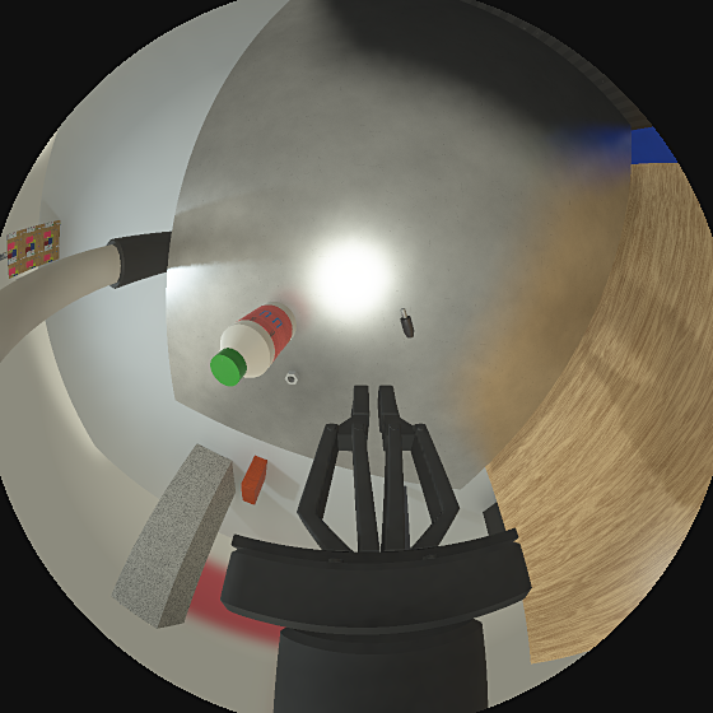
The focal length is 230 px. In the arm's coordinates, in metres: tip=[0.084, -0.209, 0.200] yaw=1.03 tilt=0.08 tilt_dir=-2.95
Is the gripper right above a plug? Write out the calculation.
Plug: pixel (406, 324)
Where the gripper would land: (374, 332)
Gap right in the image ≈ 0.035 m
Gap up in the image ≈ 0.018 m
Image right, in the arm's axes = (cos(yaw), sin(yaw)) = (cos(1.03), sin(1.03)) = (0.515, 0.857)
Image up, in the arm's axes = (-sin(yaw), cos(yaw)) = (-0.857, 0.515)
Move = gap right × image right + gap up × image up = 0.035 × (0.515, 0.857) + 0.018 × (-0.857, 0.515) = (0.003, 0.039) m
Goal = tip + move = (0.084, -0.209) + (0.003, 0.039) = (0.087, -0.170) m
Length of the move = √(0.003² + 0.039²) = 0.039 m
Lined up (within 0.02 m)? 0.039 ≥ 0.02, so no
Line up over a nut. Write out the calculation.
Nut: pixel (293, 374)
Where the gripper would land: (374, 332)
Gap right in the image ≈ -0.101 m
Gap up in the image ≈ -0.059 m
Image right, in the arm's axes = (cos(yaw), sin(yaw)) = (cos(1.03), sin(1.03)) = (0.515, 0.857)
Image up, in the arm's axes = (-sin(yaw), cos(yaw)) = (-0.857, 0.515)
Move = gap right × image right + gap up × image up = -0.101 × (0.515, 0.857) + (-0.059) × (-0.857, 0.515) = (-0.001, -0.117) m
Goal = tip + move = (0.084, -0.209) + (-0.001, -0.117) = (0.083, -0.326) m
Length of the move = √((-0.001)² + (-0.117)²) = 0.117 m
Lined up already (within 0.02 m)? 0.117 ≥ 0.02, so no
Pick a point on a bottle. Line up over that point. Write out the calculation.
Bottle: pixel (254, 343)
Where the gripper would land: (374, 332)
Gap right in the image ≈ -0.103 m
Gap up in the image ≈ 0.022 m (measured in the arm's xy plane; from this camera angle, the point appears below the landing spot)
Image right, in the arm's axes = (cos(yaw), sin(yaw)) = (cos(1.03), sin(1.03)) = (0.515, 0.857)
Image up, in the arm's axes = (-sin(yaw), cos(yaw)) = (-0.857, 0.515)
Move = gap right × image right + gap up × image up = -0.103 × (0.515, 0.857) + 0.022 × (-0.857, 0.515) = (-0.072, -0.077) m
Goal = tip + move = (0.084, -0.209) + (-0.072, -0.077) = (0.012, -0.286) m
Length of the move = √((-0.072)² + (-0.077)²) = 0.105 m
Lined up already (within 0.02 m)? 0.105 ≥ 0.02, so no
